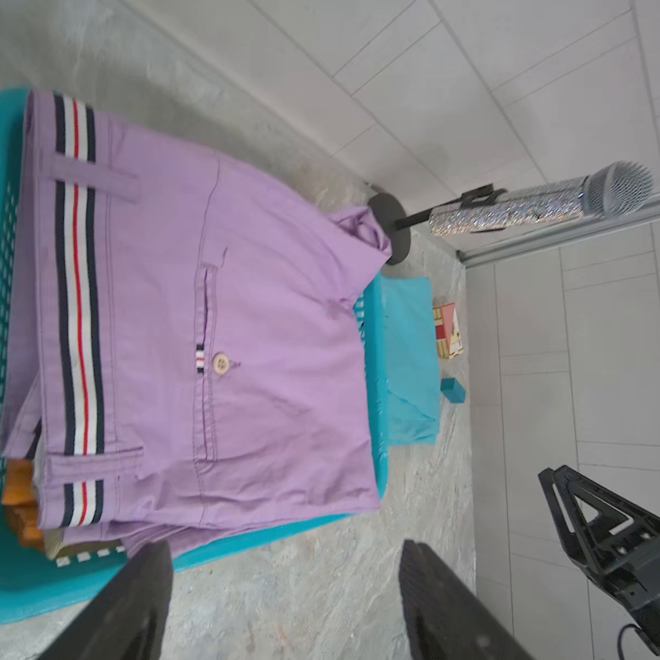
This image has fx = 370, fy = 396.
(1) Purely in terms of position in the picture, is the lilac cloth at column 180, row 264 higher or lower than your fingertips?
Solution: higher
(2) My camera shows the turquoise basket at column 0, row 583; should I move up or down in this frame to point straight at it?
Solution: down
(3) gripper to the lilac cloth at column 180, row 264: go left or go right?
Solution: left
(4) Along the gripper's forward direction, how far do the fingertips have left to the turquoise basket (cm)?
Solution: 4.6 centimetres
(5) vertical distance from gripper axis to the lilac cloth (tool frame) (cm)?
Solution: up by 1.4 centimetres
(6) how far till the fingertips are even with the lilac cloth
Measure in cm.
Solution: 18.2 centimetres
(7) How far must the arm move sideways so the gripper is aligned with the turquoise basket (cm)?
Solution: left by 14.3 centimetres
